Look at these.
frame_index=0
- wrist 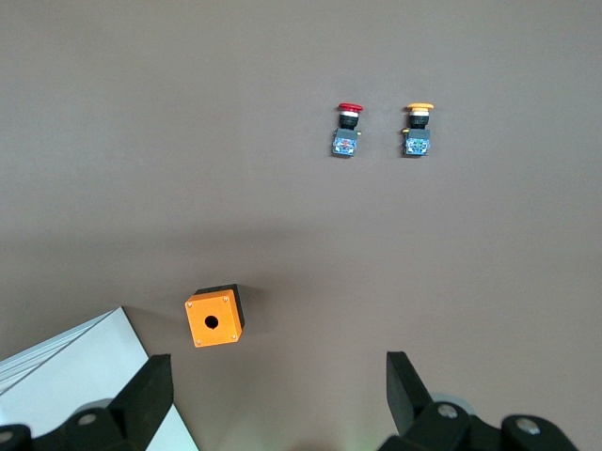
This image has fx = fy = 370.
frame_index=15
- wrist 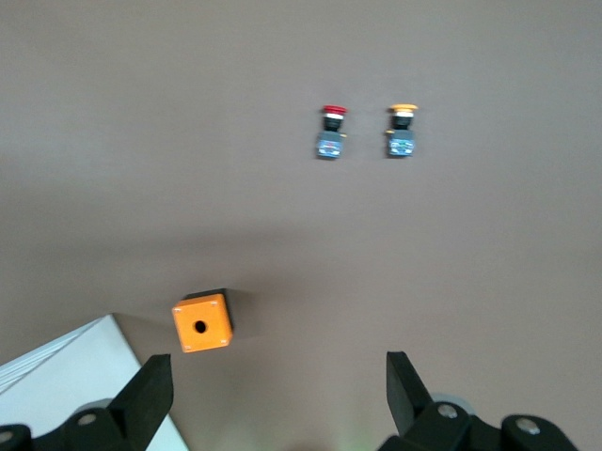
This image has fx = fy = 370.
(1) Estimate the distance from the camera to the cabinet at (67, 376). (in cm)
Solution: 49.2
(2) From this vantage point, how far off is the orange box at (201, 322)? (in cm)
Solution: 58.1
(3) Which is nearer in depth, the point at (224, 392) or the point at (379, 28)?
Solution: point at (379, 28)
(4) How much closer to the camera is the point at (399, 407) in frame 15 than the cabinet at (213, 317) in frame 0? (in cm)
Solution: 44.9
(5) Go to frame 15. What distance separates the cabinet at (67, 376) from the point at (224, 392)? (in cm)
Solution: 26.3
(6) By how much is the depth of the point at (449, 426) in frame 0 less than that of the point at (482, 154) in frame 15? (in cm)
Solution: 48.6
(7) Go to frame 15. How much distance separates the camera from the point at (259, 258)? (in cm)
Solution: 61.7
